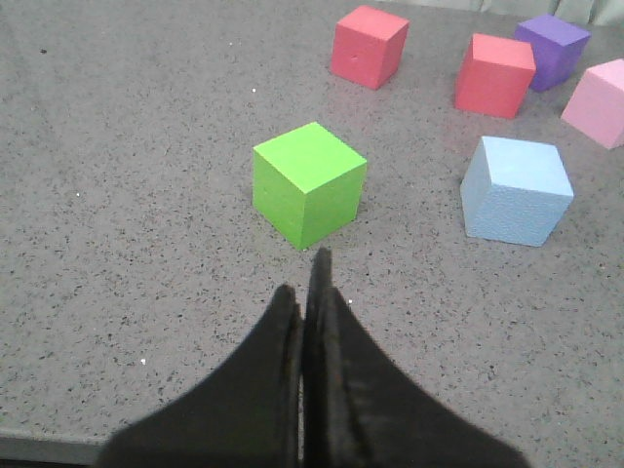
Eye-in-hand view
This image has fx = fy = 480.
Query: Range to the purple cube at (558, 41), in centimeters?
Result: 51.7
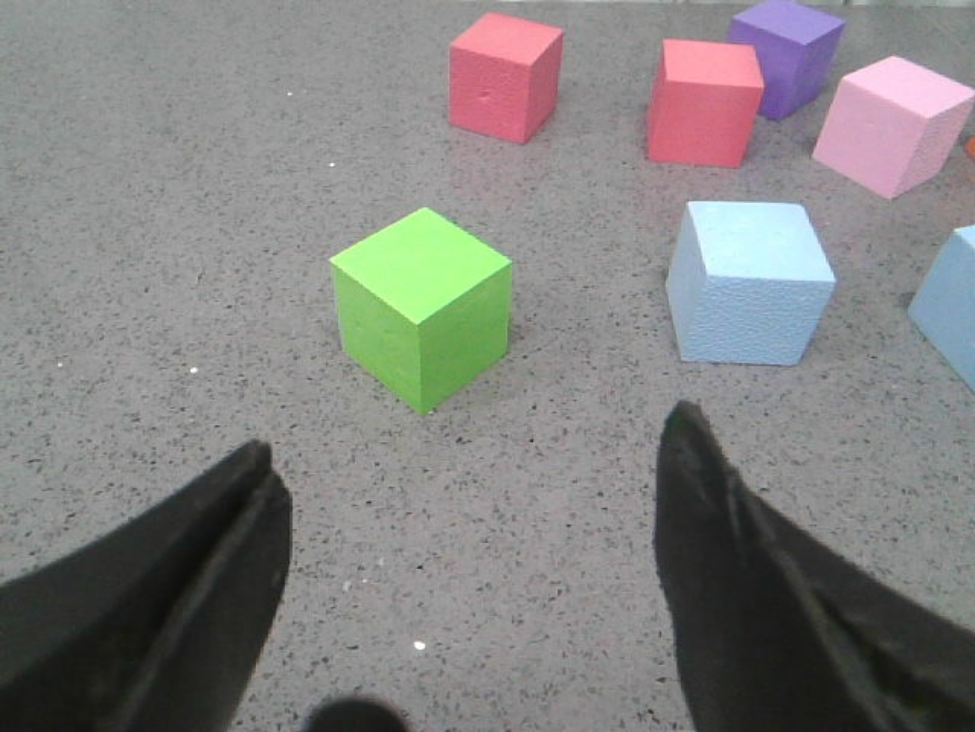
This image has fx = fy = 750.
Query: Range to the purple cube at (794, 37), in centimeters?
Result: 52.2
